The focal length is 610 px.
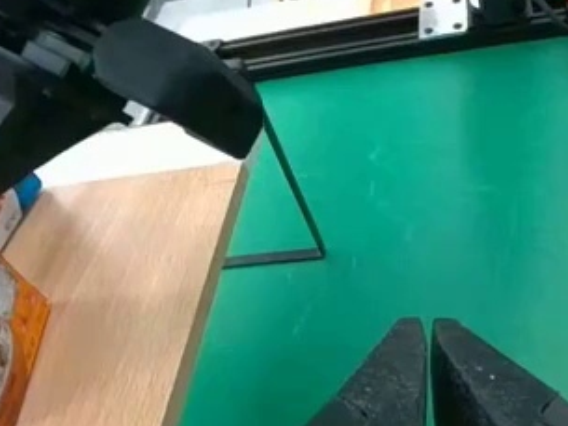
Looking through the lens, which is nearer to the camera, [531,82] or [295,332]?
[295,332]

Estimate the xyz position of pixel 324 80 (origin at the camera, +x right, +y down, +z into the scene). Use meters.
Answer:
(0.045, -0.140, 0.646)

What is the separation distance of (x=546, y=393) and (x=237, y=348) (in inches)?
15.39

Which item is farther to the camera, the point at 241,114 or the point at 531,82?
the point at 531,82

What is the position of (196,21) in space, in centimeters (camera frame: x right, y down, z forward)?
(-11.0, -24.9, 82.0)

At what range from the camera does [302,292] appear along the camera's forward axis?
0.461 m

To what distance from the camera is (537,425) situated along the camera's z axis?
0.204 ft

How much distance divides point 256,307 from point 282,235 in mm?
71

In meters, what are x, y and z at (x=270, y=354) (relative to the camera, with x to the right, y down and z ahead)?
(-0.008, 0.101, 0.433)

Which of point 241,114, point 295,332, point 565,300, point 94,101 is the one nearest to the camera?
point 241,114

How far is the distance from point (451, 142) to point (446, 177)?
4.4 cm

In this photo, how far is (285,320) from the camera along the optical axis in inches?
17.71

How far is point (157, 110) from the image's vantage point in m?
0.201

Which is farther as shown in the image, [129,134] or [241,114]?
[129,134]

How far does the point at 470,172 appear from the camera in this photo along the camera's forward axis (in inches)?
19.30

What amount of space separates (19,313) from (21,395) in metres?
0.037

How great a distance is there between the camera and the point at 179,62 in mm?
200

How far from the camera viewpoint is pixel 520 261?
0.414m

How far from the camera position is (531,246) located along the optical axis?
1.378 feet

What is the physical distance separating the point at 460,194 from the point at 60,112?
1.049ft

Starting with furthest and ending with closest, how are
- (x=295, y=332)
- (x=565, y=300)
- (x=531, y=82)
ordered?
(x=531, y=82)
(x=295, y=332)
(x=565, y=300)

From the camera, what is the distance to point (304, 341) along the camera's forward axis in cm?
43.1

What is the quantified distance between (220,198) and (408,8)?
0.434 meters
